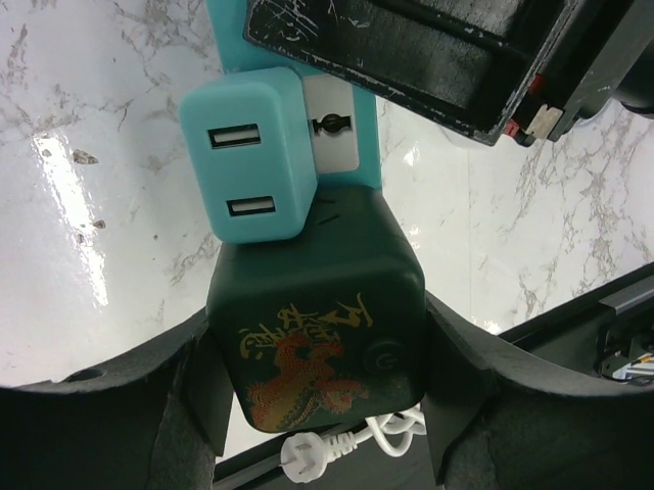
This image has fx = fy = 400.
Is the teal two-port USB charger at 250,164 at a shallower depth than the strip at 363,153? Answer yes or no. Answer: yes
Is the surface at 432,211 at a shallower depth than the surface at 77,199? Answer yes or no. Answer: no
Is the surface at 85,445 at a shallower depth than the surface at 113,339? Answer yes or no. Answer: yes
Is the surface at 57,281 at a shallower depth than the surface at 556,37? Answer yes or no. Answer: no
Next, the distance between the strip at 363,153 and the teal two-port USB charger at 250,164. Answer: 51 millimetres
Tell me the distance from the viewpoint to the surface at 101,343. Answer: 222 millimetres
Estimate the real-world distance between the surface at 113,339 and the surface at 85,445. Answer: 192 millimetres
